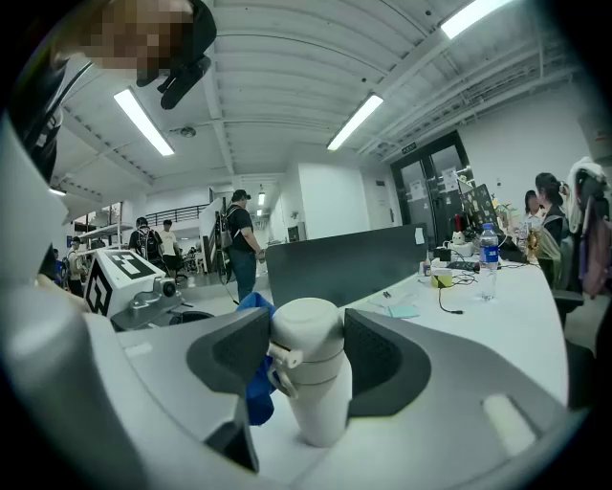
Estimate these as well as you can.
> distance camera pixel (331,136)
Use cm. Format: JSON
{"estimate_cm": 248.0}
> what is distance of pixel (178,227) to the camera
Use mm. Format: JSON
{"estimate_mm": 4098}
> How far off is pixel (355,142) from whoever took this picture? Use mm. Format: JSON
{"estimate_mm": 2680}
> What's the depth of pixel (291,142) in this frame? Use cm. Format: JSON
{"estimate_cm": 251.8}
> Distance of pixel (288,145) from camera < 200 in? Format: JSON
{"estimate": true}
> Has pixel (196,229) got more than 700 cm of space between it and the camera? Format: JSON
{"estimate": false}
